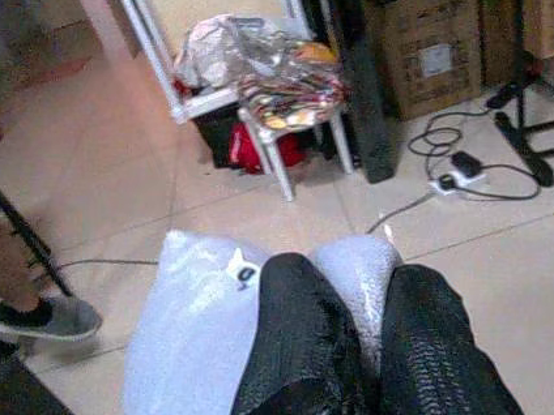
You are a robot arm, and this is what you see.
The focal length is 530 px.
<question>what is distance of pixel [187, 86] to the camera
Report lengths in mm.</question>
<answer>1796mm.</answer>
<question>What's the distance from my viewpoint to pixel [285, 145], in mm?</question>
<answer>1675mm.</answer>
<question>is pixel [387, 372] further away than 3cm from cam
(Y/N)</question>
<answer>Y.</answer>
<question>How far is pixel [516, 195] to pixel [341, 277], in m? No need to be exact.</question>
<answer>1.35m.</answer>
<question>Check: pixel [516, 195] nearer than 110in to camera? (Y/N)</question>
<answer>Y.</answer>
